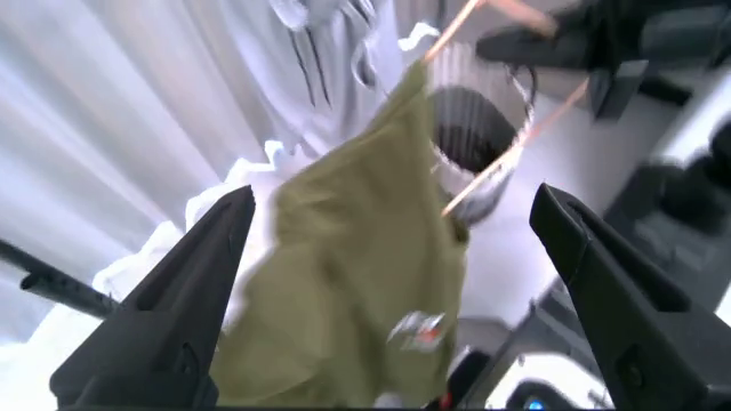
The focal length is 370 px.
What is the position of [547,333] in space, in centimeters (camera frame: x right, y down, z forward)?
(21.8, 15.0, 43.4)

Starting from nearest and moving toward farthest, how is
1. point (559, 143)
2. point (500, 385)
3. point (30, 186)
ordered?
1. point (500, 385)
2. point (30, 186)
3. point (559, 143)

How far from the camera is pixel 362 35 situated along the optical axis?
500mm

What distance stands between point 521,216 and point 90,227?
4.777 ft

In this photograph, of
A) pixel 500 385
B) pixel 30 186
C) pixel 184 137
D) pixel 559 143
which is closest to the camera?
pixel 500 385

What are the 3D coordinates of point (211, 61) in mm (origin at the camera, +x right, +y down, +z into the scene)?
(-484, -468, 1182)

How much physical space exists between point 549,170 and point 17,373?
1966mm

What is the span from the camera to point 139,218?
4.345ft

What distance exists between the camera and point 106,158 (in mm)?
1098

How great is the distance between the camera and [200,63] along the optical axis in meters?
1.17

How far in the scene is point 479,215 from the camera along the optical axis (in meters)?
1.22

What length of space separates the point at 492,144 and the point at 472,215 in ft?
0.99

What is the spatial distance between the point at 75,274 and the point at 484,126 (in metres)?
1.52

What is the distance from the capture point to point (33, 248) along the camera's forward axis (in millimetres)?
1118

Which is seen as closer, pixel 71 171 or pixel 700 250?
pixel 700 250

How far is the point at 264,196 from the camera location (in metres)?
1.47

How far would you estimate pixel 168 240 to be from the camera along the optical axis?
1409mm

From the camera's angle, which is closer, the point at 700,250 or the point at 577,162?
the point at 700,250

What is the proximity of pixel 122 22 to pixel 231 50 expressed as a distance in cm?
31.2

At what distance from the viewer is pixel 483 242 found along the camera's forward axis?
4.163 feet

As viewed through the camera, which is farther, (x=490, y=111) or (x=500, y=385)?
(x=490, y=111)

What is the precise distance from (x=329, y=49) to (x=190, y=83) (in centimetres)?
81.9

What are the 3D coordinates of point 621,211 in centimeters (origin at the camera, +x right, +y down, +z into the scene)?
(34.2, 0.7, 48.4)
